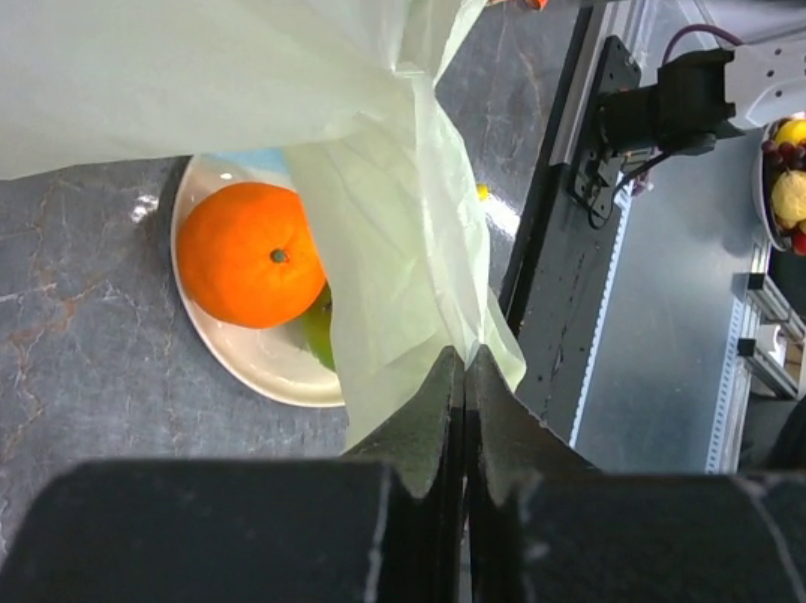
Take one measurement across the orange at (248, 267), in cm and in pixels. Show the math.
Physical span ≈ 7.2 cm
Edge pixels: (223, 189), (268, 327)
Span in pixels = √((268 − 223)² + (327 − 189)²) = 145 px
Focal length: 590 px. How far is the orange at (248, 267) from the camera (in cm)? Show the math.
Distance = focal length × physical span ÷ span in pixels = 590 × 7.2 ÷ 145 = 29.3 cm
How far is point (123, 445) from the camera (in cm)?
30.6
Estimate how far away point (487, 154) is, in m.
0.51
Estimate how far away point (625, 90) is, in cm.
60.7
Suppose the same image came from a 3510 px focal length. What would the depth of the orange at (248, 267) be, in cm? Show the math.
Distance = focal length × physical span ÷ span in pixels = 3510 × 7.2 ÷ 145 = 174.3 cm
